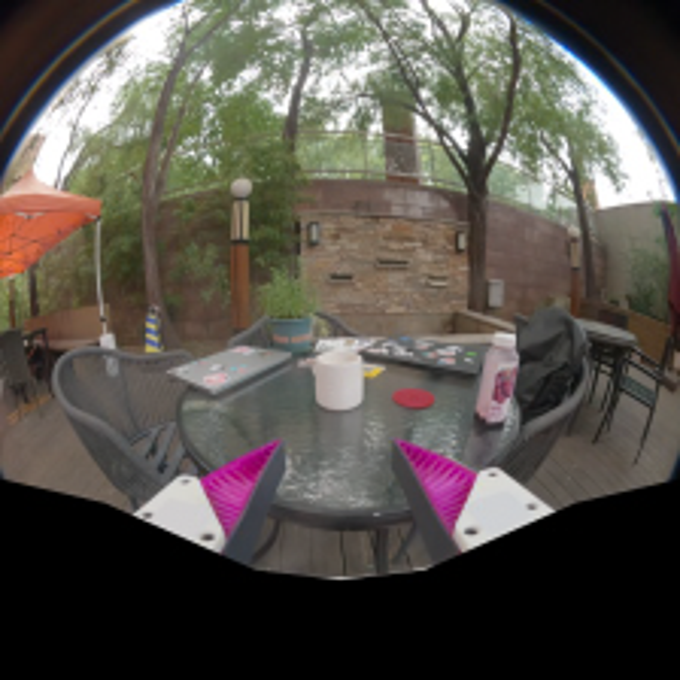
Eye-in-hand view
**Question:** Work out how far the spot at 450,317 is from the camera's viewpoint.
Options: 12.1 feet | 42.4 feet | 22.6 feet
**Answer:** 12.1 feet

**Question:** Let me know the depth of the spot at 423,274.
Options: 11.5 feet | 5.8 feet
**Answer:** 11.5 feet

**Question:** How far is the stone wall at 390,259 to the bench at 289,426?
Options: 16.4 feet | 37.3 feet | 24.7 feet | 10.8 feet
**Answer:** 10.8 feet

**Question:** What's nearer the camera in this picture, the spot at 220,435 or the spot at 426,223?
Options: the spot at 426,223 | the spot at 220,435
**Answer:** the spot at 220,435

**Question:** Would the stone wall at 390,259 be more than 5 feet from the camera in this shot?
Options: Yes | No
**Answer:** Yes

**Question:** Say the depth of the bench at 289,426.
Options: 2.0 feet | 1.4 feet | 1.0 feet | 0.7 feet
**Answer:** 1.4 feet

